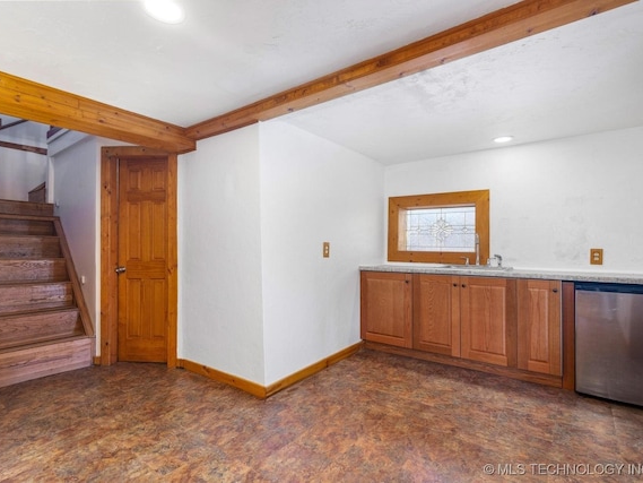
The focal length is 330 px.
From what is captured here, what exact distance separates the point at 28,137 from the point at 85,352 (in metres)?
4.27

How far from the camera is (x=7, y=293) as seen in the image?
3.51m

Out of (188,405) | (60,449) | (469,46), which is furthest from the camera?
(188,405)

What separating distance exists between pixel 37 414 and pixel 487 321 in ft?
12.1

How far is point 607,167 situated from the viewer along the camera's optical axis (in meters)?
3.04

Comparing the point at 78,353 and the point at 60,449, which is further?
the point at 78,353

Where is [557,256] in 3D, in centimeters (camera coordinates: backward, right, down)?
(-326, 235, 15)

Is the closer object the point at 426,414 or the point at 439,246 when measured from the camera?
the point at 426,414

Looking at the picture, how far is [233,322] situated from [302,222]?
1074 mm

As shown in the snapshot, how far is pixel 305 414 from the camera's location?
2.38m

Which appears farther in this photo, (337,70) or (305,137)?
(305,137)

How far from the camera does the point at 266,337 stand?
106 inches

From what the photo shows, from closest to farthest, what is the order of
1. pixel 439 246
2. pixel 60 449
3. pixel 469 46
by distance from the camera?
pixel 469 46 → pixel 60 449 → pixel 439 246

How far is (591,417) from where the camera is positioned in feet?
7.50

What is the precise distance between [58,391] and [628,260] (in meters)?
5.08

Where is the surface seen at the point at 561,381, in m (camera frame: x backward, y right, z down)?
(-2.76, 2.02, 1.18)

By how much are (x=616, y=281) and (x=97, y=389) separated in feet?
14.0

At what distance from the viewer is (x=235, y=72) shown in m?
2.08

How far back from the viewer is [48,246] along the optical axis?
420cm

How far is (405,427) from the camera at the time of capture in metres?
2.19

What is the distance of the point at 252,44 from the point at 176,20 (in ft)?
1.22

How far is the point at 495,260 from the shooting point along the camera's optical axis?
140 inches

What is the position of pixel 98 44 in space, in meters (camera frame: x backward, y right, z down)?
(-1.79, -1.19, -1.05)
